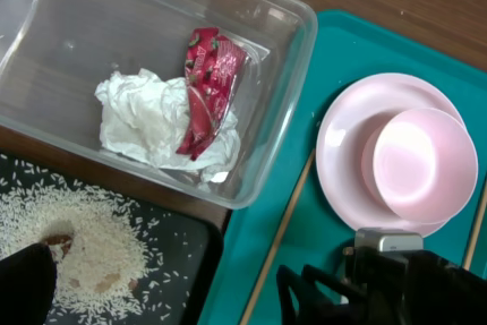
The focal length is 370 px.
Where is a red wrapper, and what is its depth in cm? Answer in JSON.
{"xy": [214, 56], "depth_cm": 36.0}
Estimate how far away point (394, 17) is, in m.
0.44
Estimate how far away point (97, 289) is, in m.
0.36
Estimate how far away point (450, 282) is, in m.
0.08
